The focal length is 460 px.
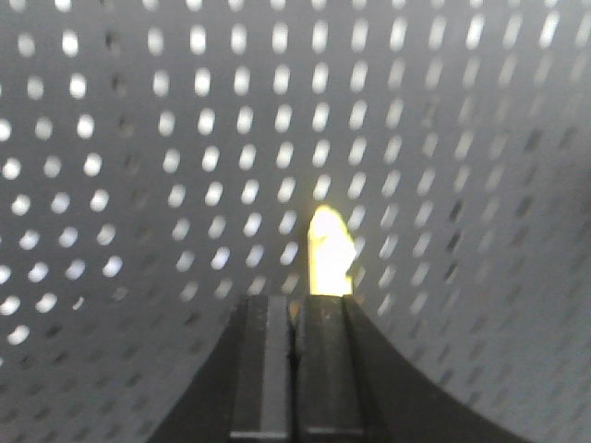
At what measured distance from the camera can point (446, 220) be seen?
0.220 meters

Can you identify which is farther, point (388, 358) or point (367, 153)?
point (367, 153)

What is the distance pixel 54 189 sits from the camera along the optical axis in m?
0.198

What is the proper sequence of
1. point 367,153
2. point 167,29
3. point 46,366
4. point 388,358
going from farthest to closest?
point 46,366
point 367,153
point 167,29
point 388,358

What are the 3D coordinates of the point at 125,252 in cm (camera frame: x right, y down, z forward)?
(-7.8, 2.1, 21.0)

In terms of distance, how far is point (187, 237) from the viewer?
0.692 feet

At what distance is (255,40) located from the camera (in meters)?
0.185

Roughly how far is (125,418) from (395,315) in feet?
0.499

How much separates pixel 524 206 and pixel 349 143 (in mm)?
92

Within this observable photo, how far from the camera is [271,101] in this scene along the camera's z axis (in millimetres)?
193

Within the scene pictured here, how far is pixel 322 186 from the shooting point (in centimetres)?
20.9

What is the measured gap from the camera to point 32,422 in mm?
238

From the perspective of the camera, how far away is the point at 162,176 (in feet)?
0.657

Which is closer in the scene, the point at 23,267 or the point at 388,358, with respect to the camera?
the point at 388,358

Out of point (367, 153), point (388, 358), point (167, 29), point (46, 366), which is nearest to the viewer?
point (388, 358)

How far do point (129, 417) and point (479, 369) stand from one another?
18.9 centimetres

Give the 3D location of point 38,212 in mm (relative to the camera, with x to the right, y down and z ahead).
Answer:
(-112, 2, 201)

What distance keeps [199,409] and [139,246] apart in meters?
0.151

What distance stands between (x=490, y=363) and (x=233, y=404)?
0.722ft

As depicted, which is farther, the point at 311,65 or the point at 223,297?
the point at 223,297

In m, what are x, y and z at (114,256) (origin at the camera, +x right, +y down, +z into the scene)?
(-0.083, 0.022, 0.210)

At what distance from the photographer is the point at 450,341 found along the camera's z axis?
24.3 centimetres

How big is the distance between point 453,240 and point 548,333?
8.1 cm
